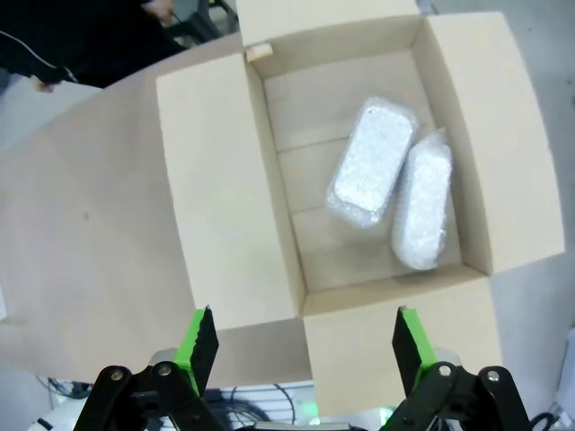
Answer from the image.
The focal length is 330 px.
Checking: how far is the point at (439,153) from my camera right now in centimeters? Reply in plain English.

37.1 centimetres from the camera.

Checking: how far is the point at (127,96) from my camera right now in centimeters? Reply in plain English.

52.6 centimetres from the camera.

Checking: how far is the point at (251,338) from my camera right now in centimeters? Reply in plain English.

51.3 centimetres from the camera.

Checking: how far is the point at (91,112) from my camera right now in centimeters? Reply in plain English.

54.2 centimetres from the camera.

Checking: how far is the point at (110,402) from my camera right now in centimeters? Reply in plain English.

7.6 centimetres from the camera.

